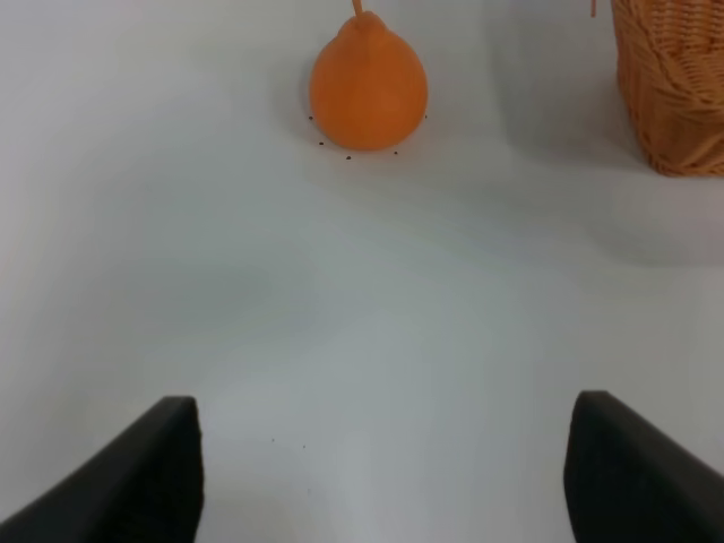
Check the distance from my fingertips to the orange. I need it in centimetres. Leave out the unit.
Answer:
35.2
